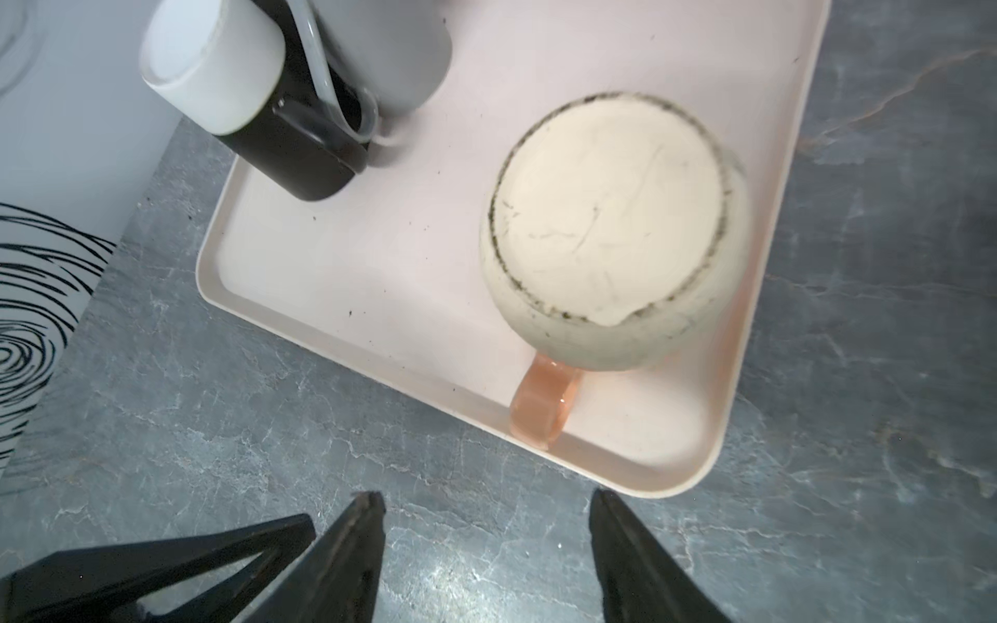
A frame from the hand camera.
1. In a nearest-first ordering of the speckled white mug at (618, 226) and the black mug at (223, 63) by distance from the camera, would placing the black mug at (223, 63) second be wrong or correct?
correct
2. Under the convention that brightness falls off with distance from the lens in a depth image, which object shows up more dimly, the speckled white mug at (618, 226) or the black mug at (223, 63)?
the black mug
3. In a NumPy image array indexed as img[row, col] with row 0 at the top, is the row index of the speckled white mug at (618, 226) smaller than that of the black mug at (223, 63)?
no
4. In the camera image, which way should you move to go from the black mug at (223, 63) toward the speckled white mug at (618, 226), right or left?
right
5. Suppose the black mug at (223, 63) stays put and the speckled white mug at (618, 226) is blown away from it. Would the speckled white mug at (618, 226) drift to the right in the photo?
yes
